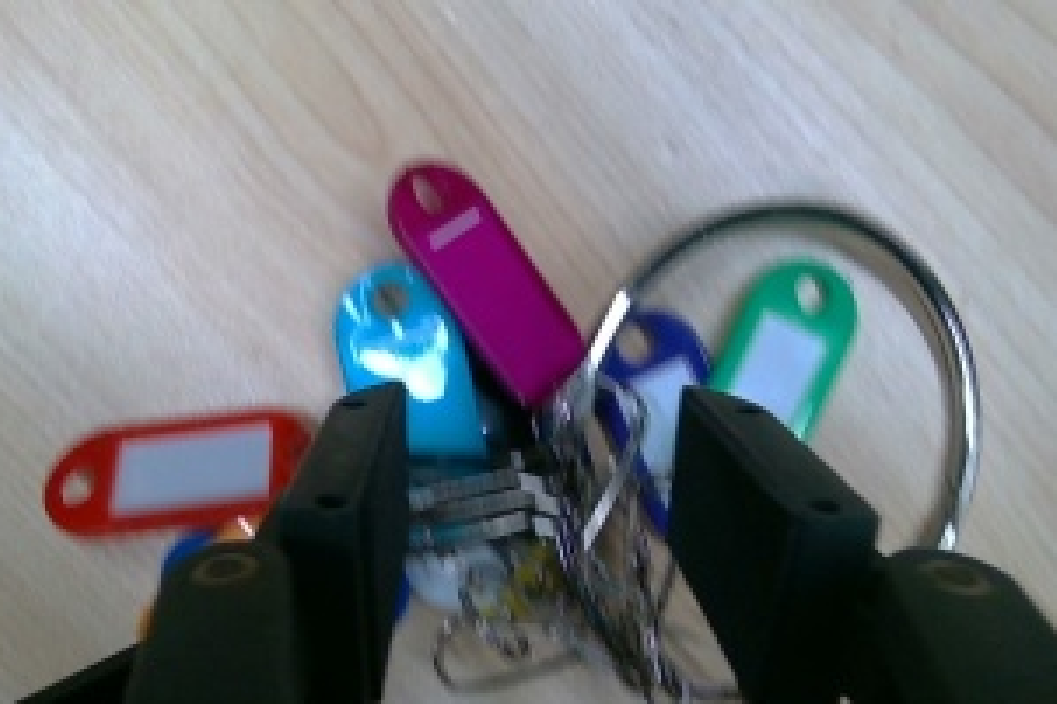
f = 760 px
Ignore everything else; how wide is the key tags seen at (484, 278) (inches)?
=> 0.6 inches
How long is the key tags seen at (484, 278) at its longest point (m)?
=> 0.043 metres
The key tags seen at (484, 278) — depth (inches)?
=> 5.0 inches
